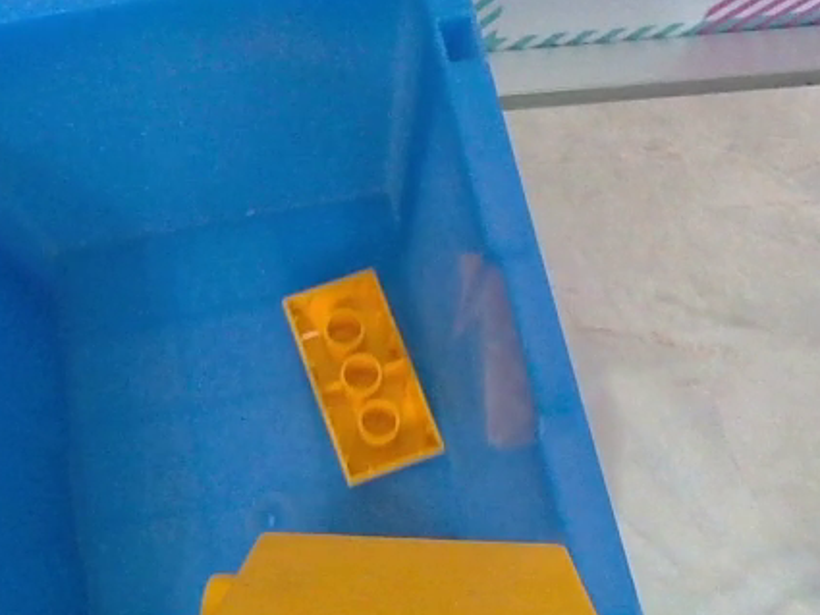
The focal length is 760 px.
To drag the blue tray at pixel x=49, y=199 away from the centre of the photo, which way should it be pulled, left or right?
Left.
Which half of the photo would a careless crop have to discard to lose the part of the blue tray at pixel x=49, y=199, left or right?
Left.
